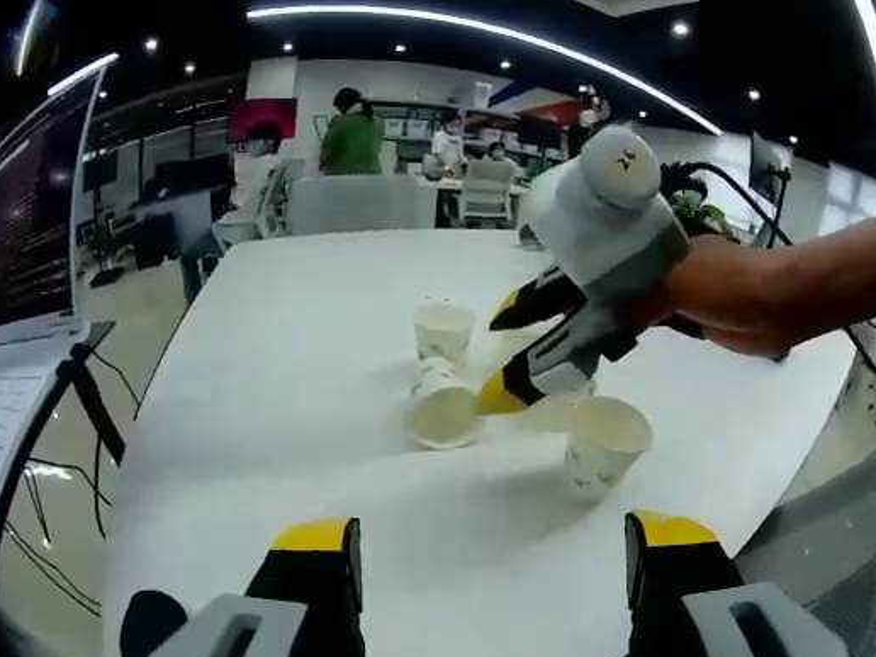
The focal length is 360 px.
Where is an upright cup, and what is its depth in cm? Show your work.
Position in the image: (442, 330)
Edge pixels: (415, 323), (470, 339)
Size in pixels = √((470 − 415)² + (339 − 323)²) = 57 px
True size ≈ 6.9 cm
Distance = focal length × true size ÷ size in pixels = 360 × 6.9 ÷ 57 = 43.6 cm
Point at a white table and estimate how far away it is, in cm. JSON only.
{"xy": [262, 404], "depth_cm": 36.5}
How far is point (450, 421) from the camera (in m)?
0.348
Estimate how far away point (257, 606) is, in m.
0.048
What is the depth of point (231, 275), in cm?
69.7
